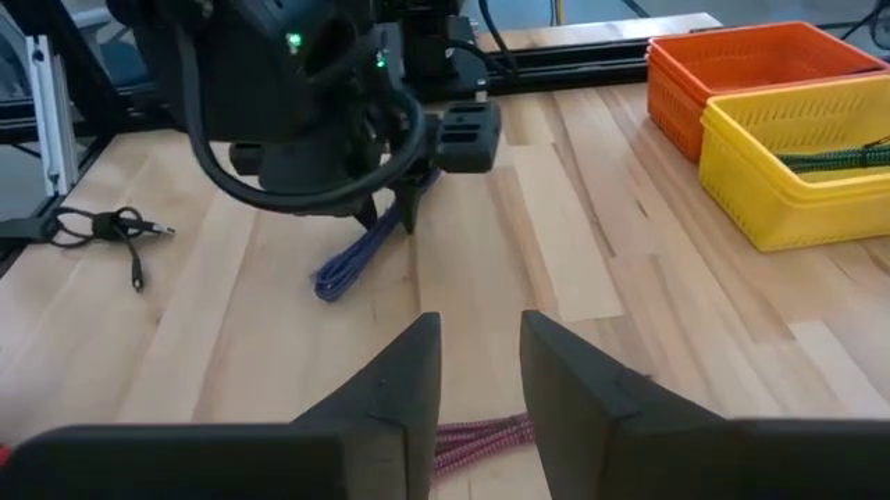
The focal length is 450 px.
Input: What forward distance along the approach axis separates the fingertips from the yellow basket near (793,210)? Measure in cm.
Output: 17.7
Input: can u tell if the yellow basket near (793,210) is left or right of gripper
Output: right
